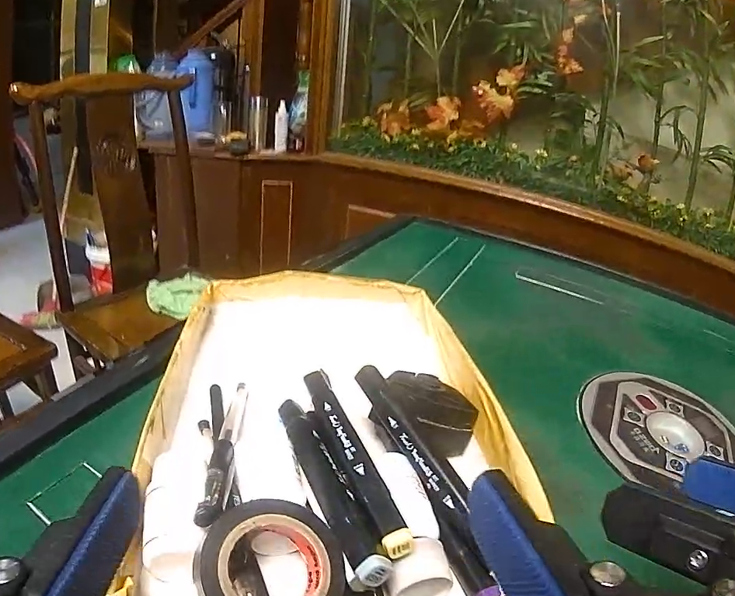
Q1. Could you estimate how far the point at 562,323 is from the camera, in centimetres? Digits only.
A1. 50.8

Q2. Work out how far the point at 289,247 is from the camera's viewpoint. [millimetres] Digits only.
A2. 1678

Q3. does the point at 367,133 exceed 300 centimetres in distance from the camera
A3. nope

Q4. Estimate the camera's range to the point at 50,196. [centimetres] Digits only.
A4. 81.6

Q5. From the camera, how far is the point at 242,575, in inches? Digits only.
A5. 7.0

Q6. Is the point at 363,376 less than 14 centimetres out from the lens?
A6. nope

